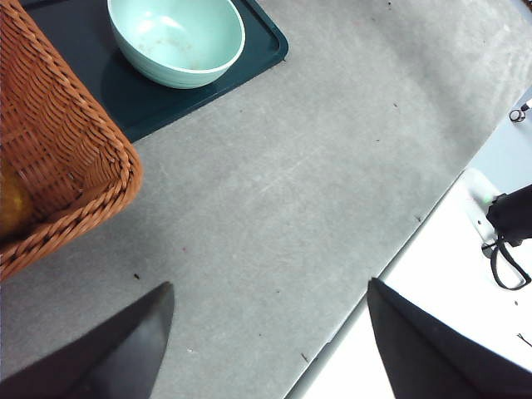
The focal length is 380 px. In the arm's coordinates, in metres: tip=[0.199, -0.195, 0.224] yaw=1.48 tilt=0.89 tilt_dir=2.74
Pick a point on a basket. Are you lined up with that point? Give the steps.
Basket: pixel (78, 166)
Going straight down, the gripper lands at: (180, 352)
Offset right in the picture ≈ -0.095 m
Offset up in the picture ≈ 0.126 m
Picture right, in the arm's axes = (cos(yaw), sin(yaw)) = (cos(1.48), sin(1.48)) = (0.091, 0.996)
Picture up, in the arm's axes = (-sin(yaw), cos(yaw)) = (-0.996, 0.091)
Move = offset right × picture right + offset up × picture up = -0.095 × (0.091, 0.996) + 0.126 × (-0.996, 0.091) = (-0.134, -0.083) m
Goal = tip + move = (0.199, -0.195) + (-0.134, -0.083) = (0.065, -0.278) m
Distance to move = √((-0.134)² + (-0.083)²) = 0.158 m
Lined up (within 0.02 m)? 0.158 ≥ 0.02, so no
